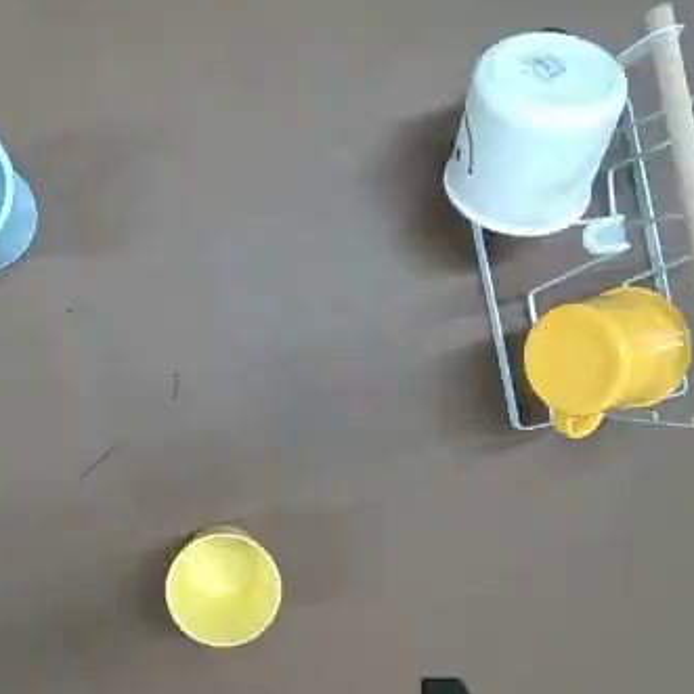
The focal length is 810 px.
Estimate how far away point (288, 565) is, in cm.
61.8
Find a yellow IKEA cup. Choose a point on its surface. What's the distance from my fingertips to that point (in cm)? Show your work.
Where the fingertips would meet: at (188, 684), depth ≈ 15.6 cm
Yellow IKEA cup: at (604, 353), depth ≈ 45.1 cm
Ahead = object depth − fingertip depth = 45.1 − 15.6 = 29.5 cm
Right of the fingertips ≈ 21.6 cm
Down from the fingertips ≈ -8.1 cm
Distance = √(ahead² + right² + down²) = √(29.5² + 21.6² + (-8.1)²) = 37.4 cm
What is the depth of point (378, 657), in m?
0.62
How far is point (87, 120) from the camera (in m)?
0.60
